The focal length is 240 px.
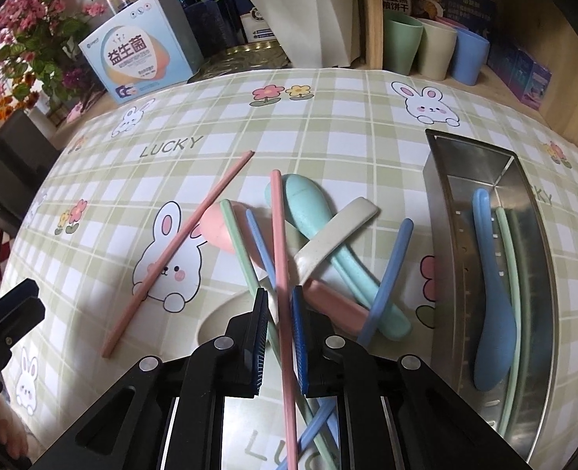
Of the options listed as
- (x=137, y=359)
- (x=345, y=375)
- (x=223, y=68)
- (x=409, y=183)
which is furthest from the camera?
(x=223, y=68)

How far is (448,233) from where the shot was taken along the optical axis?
11.6 cm

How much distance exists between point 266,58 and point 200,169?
1.132ft

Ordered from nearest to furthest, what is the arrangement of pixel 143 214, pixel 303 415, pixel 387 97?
pixel 303 415 → pixel 143 214 → pixel 387 97

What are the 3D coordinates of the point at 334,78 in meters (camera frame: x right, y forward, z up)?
(0.063, 0.270, 0.206)

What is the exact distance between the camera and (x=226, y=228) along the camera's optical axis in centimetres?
16.1

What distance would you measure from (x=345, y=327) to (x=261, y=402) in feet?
0.23

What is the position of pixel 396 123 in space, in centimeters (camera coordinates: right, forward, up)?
(11.1, 21.4, 11.4)

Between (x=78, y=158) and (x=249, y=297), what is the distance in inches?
18.09

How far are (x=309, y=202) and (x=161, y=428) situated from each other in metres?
0.15

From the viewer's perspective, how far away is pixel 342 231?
14.5 cm

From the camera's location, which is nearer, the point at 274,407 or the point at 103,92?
the point at 274,407

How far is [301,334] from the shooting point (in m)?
0.08

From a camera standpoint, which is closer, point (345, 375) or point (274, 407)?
point (345, 375)

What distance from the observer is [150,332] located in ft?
0.49

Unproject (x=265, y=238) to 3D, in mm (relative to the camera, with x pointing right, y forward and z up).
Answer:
(-15, 155, -2)

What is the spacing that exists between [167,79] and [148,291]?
0.49 metres

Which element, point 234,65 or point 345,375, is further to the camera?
point 234,65

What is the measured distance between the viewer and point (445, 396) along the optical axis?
0.05 meters

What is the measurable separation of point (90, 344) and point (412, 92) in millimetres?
452

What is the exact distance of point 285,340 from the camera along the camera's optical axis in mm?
118

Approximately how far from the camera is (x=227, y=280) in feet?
0.53

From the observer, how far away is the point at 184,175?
0.22 m
